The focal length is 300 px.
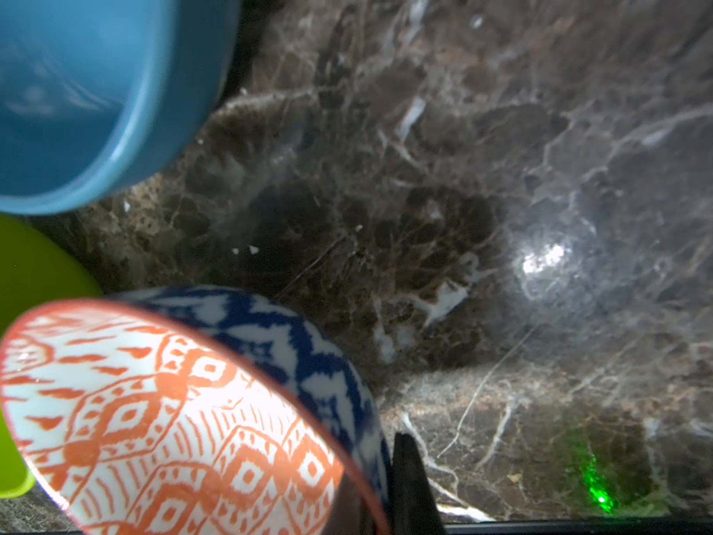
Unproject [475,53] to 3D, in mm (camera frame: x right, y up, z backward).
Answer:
(32, 53, -78)

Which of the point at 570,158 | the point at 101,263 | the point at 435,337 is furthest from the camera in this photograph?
the point at 101,263

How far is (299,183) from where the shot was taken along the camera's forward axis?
10.4cm

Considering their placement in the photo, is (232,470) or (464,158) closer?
(464,158)

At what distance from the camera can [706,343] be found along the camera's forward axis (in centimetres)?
8.6

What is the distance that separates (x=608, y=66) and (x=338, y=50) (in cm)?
7.1

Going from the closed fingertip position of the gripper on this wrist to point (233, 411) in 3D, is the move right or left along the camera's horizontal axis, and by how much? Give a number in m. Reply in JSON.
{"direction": "left", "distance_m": 0.056}

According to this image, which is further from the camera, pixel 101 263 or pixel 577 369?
pixel 101 263

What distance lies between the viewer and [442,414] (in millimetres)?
121

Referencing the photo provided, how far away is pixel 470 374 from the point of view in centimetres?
11.1

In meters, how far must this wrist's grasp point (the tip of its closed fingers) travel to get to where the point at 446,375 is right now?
0.037

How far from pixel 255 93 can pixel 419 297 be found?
8.1cm

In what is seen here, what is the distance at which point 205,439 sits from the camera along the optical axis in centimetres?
12.2

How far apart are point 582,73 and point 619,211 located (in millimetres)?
37

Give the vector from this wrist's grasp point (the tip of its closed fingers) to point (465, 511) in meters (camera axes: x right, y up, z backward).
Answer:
(0.044, -0.057, -0.045)

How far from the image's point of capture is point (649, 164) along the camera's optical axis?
75mm

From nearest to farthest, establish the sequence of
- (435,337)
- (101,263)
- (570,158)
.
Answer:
(570,158) < (435,337) < (101,263)

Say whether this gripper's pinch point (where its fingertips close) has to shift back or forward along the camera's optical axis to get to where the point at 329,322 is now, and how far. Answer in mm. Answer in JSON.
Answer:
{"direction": "forward", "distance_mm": 27}

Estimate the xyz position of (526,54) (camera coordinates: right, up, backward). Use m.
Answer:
(0.044, 0.051, -0.075)

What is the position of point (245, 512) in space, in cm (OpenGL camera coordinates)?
(-4.2, -8.8, -11.8)

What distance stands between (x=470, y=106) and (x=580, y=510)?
0.159 m

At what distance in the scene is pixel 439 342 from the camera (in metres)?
0.110

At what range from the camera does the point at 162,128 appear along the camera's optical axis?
0.215 ft

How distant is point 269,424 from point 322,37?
12.4cm

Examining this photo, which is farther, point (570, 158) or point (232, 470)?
point (232, 470)

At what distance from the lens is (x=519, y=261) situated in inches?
3.66

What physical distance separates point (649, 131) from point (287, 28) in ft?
0.334
